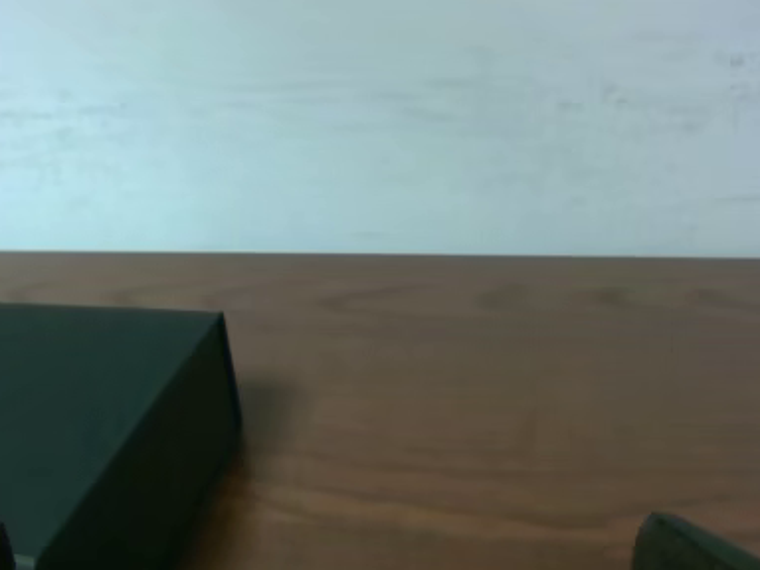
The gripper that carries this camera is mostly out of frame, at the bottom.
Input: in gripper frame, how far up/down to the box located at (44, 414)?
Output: Down 3.4 in.
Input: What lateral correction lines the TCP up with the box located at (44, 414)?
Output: Left 4.9 in.
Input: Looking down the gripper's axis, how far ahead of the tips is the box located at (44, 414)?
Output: 7.0 in.
